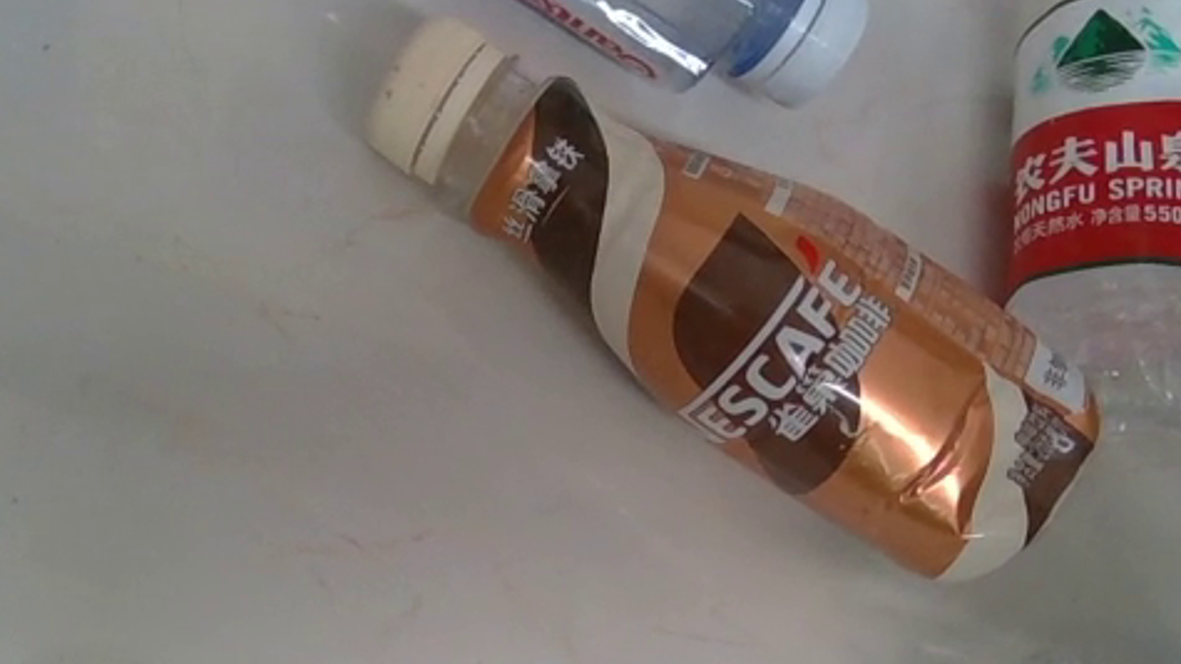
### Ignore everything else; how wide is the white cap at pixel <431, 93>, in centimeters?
My estimate is 2 cm.

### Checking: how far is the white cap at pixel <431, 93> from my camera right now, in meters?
Around 0.19 m.

